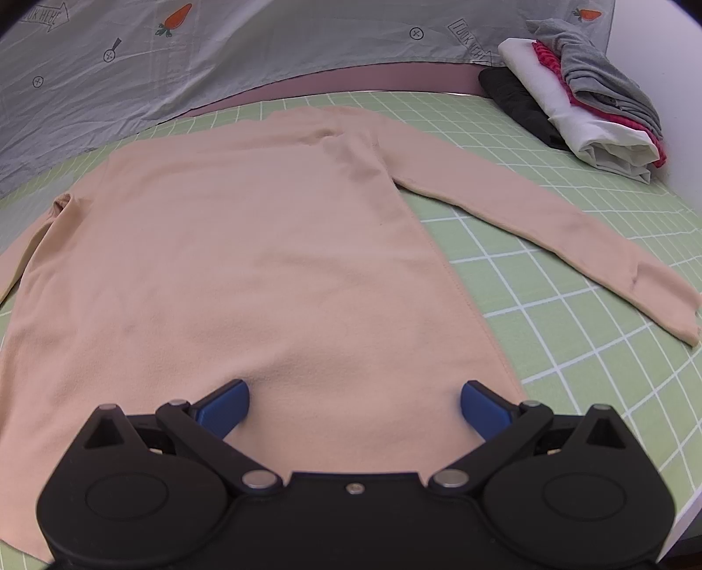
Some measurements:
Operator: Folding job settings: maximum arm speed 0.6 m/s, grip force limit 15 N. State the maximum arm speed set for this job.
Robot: 0.6 m/s
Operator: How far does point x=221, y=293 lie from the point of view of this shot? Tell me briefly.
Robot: Close to 0.183 m.
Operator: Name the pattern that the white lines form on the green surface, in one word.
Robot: Grid
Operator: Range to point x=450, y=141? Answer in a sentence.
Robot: It's roughly 0.352 m from the lens.
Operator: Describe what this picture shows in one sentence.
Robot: A black gripper with blue fingertips is over a peach long-sleeved garment spread out on a green and white surface, with a stack of folded cloth items at the upper right.
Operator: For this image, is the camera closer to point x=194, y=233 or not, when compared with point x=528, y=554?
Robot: No
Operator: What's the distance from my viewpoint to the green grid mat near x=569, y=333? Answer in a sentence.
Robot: The depth is 0.175 m.
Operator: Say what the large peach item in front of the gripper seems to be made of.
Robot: Soft fabric
